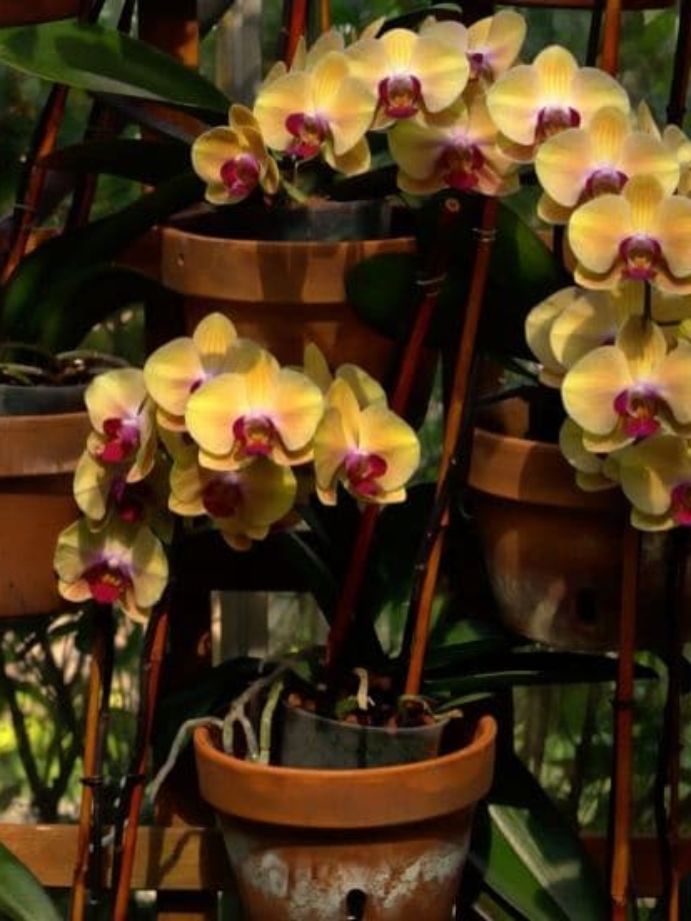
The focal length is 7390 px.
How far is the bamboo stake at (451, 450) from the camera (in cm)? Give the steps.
Endpoints: (492, 199), (407, 698)
Physical size ~ 29.4 cm
Size in the image = sqrt((492 - 407)**2 + (698 - 199)**2) = 506 px
Depth = focal length * physical size / size in the image = 7390 * 29.4 / 506 = 429.4 cm
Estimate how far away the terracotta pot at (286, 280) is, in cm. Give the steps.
Endpoints: (160, 248), (415, 248)
Physical size ~ 15.0 cm
Size in the image = 415 - 160 = 255 px
Depth = focal length * physical size / size in the image = 7390 * 15.0 / 255 = 434.7 cm
